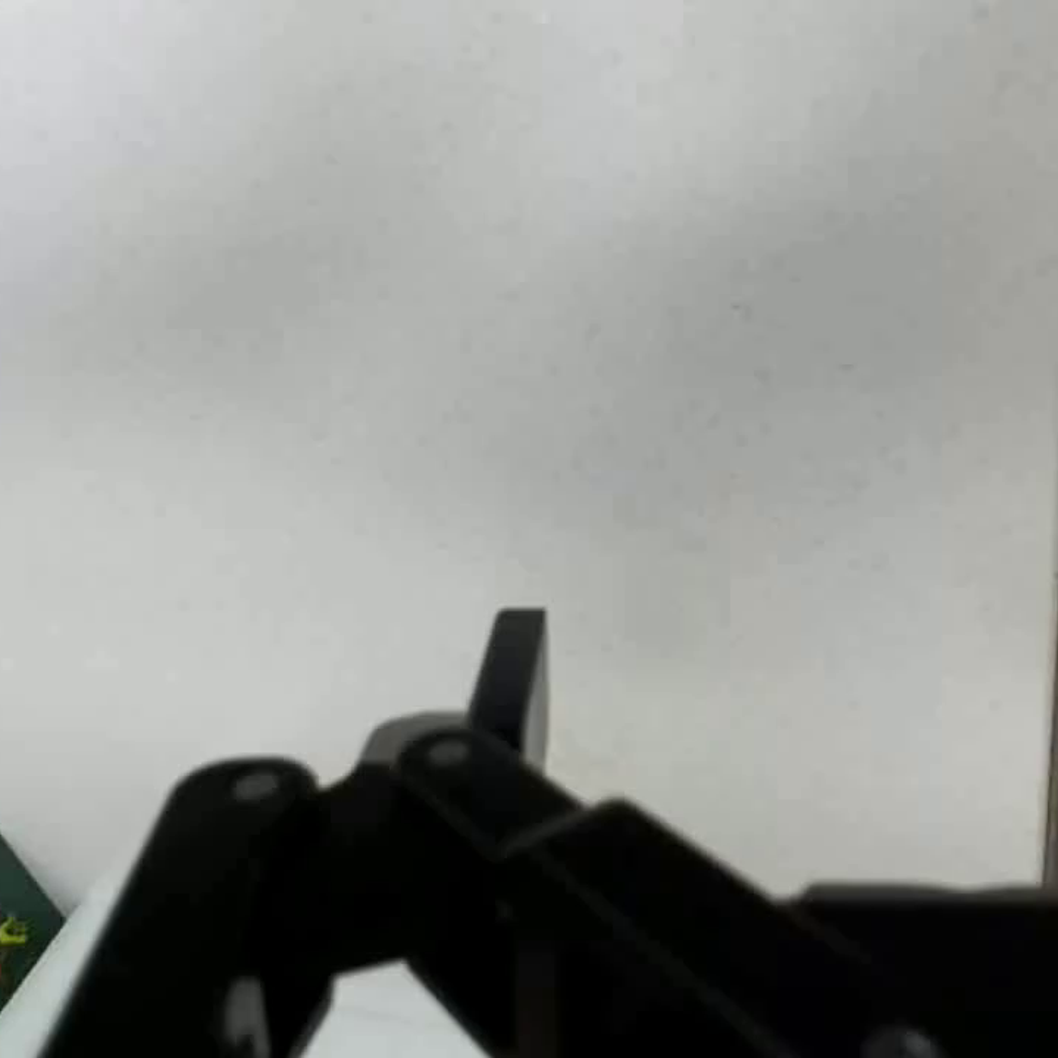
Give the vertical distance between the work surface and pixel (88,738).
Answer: About 0.0 cm
